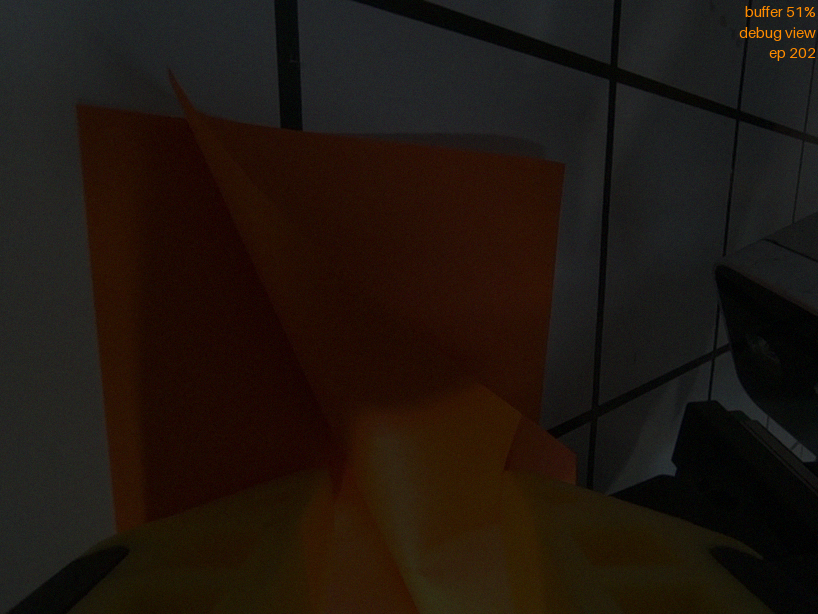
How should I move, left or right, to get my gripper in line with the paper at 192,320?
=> Left.
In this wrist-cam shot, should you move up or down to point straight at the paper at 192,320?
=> Up.
